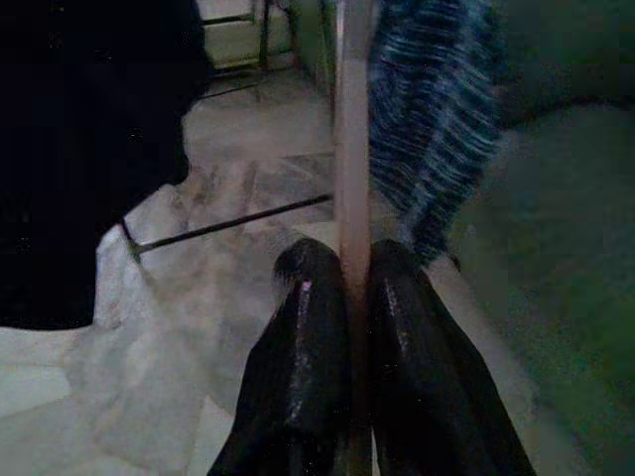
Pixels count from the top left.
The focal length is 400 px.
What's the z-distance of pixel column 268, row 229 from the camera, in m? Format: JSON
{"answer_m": 0.968}
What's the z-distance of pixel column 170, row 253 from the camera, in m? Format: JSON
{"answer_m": 0.937}
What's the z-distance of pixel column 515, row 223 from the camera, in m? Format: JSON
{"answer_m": 0.507}
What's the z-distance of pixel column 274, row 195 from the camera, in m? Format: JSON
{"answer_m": 1.028}
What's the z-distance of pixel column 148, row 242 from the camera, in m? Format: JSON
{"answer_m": 0.953}
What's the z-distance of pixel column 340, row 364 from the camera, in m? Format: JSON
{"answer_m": 0.061}
